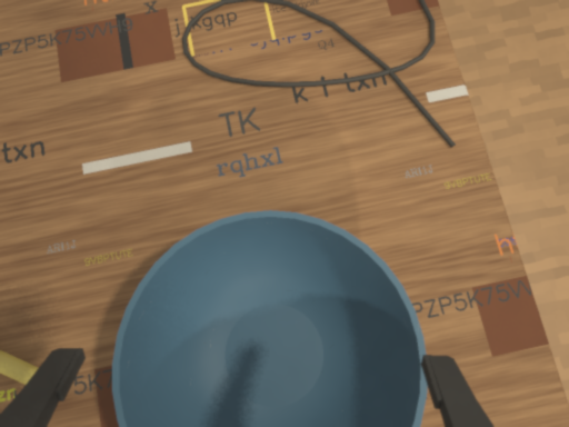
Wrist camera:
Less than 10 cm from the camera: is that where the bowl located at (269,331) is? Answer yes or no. no
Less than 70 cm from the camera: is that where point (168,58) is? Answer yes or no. yes
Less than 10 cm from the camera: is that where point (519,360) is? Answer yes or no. no
